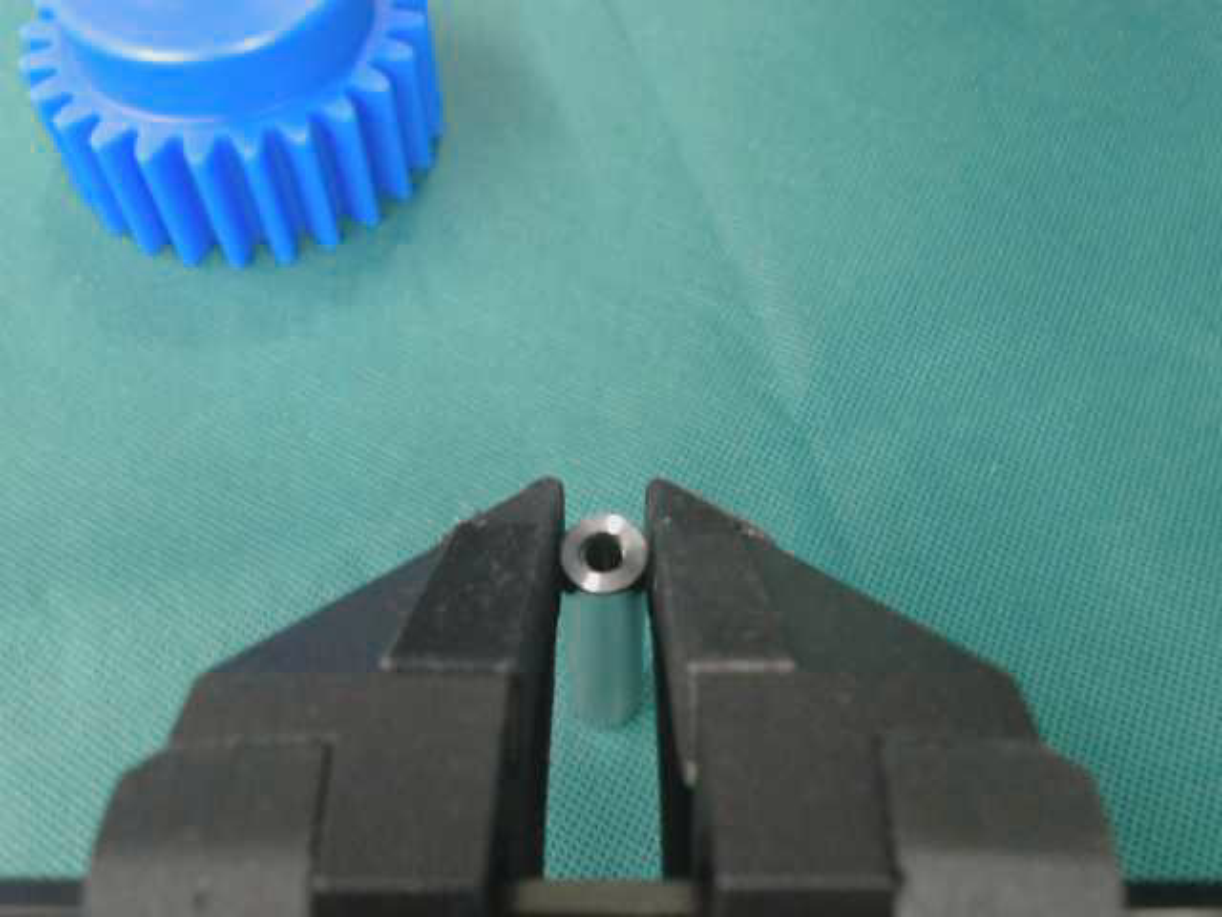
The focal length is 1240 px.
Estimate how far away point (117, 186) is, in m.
0.235
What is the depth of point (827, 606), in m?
0.110
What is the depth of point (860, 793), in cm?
8.0
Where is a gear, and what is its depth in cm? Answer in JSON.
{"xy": [235, 125], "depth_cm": 22.8}
